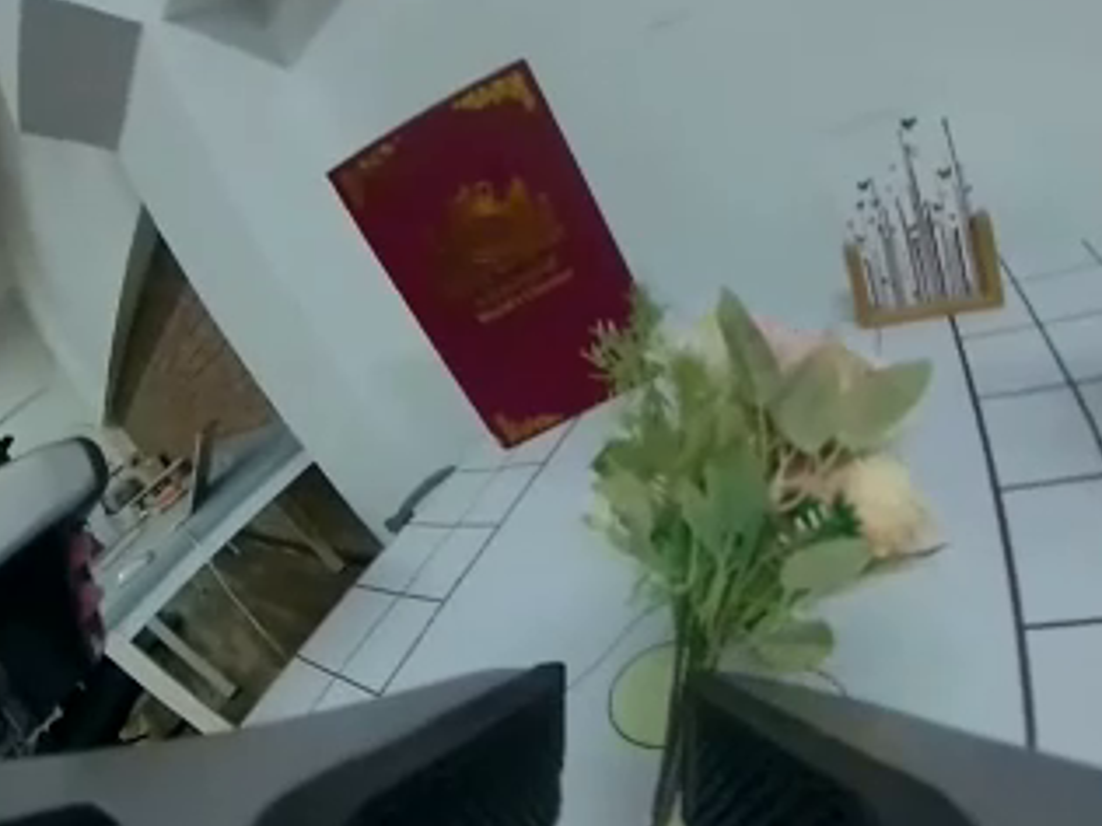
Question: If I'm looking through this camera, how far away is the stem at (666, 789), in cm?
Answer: 15.6 cm

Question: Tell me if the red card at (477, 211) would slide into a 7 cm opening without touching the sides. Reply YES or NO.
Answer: NO

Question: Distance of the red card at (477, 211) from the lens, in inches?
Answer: 14.9 in

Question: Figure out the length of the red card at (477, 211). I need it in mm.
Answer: 267 mm

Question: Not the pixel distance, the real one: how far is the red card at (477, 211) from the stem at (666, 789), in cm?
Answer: 37.7 cm

